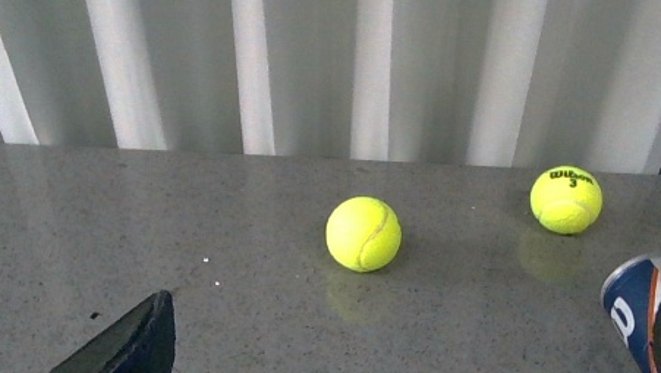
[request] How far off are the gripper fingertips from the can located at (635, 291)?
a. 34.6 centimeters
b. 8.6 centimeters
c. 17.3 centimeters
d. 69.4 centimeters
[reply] a
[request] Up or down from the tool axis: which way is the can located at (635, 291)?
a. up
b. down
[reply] b
